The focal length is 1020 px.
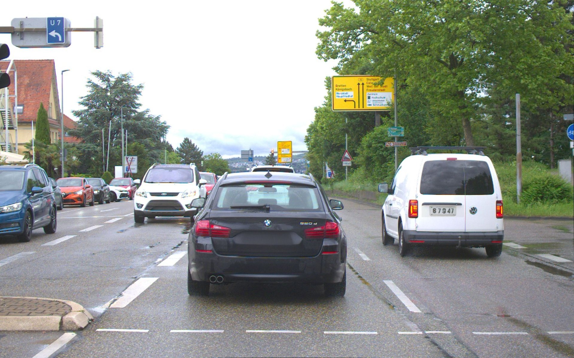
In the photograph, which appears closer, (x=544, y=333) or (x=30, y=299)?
(x=544, y=333)

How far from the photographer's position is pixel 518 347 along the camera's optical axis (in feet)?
29.1

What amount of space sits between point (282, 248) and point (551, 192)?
25579 mm

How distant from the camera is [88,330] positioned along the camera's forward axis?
936 cm

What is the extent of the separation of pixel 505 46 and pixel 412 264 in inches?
1073

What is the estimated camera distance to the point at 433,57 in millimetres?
46526

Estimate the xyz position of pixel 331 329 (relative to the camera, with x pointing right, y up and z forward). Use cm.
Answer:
(45, -149, 997)

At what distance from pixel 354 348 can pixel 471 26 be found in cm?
3153

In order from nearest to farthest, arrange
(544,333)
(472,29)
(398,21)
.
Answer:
(544,333), (472,29), (398,21)

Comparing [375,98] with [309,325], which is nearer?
[309,325]

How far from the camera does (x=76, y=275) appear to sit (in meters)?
14.5

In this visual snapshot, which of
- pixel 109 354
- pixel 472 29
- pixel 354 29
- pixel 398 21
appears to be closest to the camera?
pixel 109 354

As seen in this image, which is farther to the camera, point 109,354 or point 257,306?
point 257,306

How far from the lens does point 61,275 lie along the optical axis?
14.4m

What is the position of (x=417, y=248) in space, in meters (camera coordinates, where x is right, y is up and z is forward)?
(2.22, -1.21, 17.11)

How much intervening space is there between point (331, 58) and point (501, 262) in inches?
1163

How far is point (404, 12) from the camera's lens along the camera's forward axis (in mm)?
42172

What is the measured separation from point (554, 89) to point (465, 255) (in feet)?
85.8

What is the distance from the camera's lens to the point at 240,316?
416 inches

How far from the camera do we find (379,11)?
41361 mm

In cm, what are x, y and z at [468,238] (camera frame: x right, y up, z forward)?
(296, -102, 1660)

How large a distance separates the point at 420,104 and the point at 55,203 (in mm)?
32173

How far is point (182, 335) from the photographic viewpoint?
9352mm
